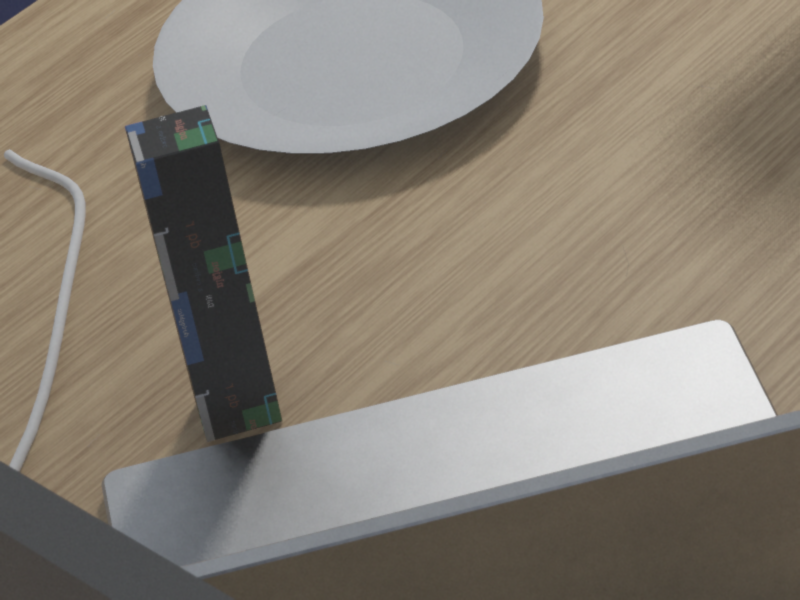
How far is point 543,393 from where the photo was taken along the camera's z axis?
52.18 inches

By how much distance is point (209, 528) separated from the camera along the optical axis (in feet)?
4.21

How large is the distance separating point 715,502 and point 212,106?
63.3 cm

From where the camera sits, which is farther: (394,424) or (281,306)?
(281,306)

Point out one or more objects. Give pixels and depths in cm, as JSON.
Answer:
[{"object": "plate", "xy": [339, 66], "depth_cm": 159.8}]

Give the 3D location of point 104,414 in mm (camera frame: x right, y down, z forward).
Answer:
(-166, 64, 1378)

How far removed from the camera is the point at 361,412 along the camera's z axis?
1.33 m

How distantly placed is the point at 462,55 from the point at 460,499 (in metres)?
0.65

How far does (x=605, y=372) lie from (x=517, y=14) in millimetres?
344

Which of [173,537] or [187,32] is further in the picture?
[187,32]

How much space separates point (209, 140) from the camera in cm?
122.9

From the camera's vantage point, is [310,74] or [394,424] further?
[310,74]

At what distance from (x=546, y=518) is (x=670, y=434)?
303 mm

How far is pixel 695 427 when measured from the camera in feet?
4.23

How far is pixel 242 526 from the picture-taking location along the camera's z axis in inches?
50.37

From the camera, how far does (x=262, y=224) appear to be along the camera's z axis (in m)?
1.49

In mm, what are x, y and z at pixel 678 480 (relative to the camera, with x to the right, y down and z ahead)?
(113, 73, 999)

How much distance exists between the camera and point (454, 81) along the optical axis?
1.56 metres
